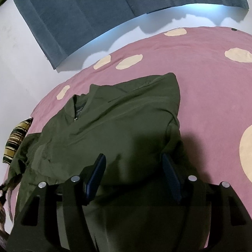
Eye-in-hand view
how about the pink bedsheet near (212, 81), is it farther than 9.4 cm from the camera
Yes
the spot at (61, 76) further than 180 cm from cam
No
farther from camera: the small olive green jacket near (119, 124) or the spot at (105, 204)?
The small olive green jacket near (119, 124)
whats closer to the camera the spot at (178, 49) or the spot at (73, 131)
The spot at (73, 131)
